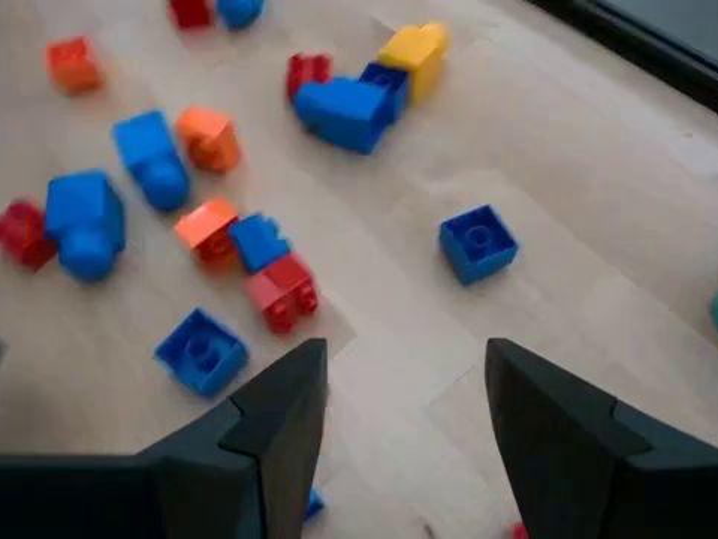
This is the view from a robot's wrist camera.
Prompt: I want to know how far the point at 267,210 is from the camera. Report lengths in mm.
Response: Close to 304 millimeters.

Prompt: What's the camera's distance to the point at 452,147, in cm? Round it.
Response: Depth: 33 centimeters.

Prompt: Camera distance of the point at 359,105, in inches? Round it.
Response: Around 12 inches.

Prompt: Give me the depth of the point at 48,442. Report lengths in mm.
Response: That's 236 millimeters.

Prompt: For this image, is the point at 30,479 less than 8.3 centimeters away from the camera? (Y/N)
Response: Y

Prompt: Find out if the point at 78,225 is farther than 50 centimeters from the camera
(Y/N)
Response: N

